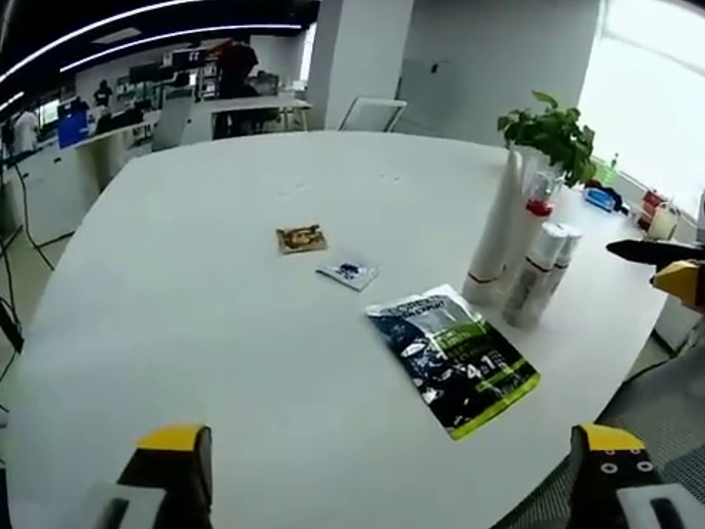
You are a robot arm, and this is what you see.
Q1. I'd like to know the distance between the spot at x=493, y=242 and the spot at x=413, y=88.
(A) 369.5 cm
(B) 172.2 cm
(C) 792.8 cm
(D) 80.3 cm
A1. (A) 369.5 cm

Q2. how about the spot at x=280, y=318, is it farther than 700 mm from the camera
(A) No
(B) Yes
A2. (A) No

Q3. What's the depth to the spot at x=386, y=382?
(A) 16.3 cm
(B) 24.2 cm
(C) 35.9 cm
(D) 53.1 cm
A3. (B) 24.2 cm

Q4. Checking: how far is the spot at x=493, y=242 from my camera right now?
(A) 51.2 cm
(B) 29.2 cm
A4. (B) 29.2 cm

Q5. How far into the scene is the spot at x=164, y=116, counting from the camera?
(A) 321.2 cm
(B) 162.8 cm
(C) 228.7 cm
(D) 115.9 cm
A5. (B) 162.8 cm

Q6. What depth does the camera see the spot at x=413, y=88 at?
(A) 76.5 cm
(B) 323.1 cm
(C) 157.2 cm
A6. (B) 323.1 cm

